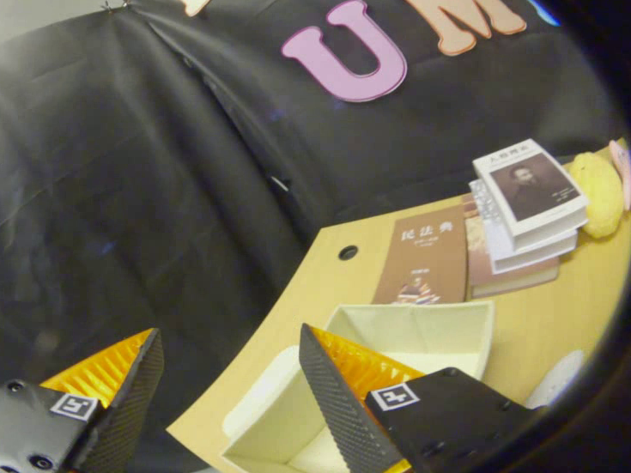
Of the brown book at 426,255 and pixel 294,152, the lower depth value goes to the brown book at 426,255.
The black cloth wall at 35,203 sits 16.7 inches from the camera.
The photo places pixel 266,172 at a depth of 38.2 inches.
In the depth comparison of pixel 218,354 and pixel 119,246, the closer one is pixel 119,246.
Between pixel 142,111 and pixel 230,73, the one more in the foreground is pixel 142,111.
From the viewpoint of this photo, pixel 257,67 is 29.2 inches away.
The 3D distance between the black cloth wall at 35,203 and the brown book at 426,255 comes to 35.3 inches.
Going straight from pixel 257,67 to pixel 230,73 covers 4.4 inches.
